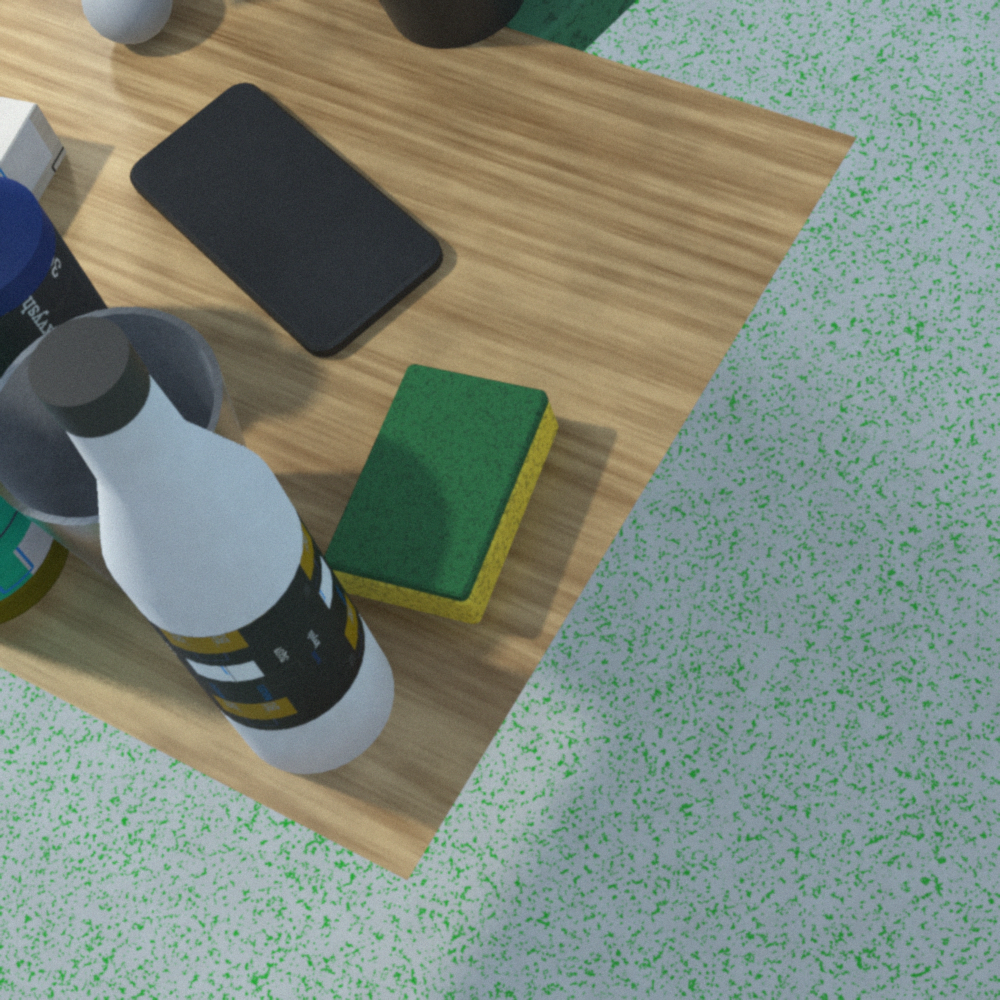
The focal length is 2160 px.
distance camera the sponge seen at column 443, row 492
0.803m
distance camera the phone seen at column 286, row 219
0.907m
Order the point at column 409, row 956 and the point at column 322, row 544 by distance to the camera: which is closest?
the point at column 322, row 544
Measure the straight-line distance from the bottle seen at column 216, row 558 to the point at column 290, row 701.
0.091m
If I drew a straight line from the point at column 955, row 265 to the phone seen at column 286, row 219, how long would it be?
0.997m
